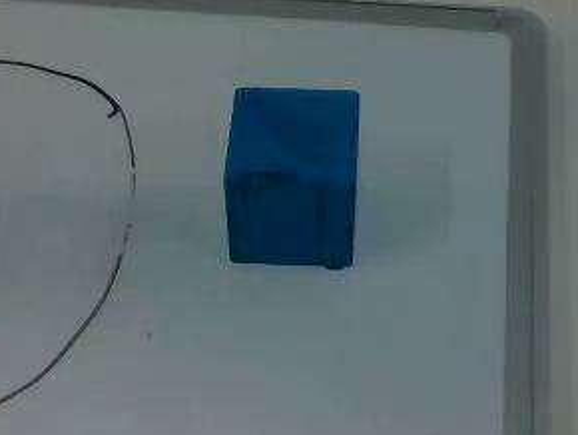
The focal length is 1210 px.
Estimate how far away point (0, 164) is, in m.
0.522
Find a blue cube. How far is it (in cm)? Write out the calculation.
Location: (293, 174)
Edges: (287, 264), (294, 89)
Size in the image = sqrt((294 - 287)^2 + (264 - 89)^2) = 175 px
True size ≈ 6.9 cm
Depth = focal length * true size / size in the image = 1210 * 6.9 / 175 = 47.7 cm
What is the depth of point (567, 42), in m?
0.574
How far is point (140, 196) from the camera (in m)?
0.509
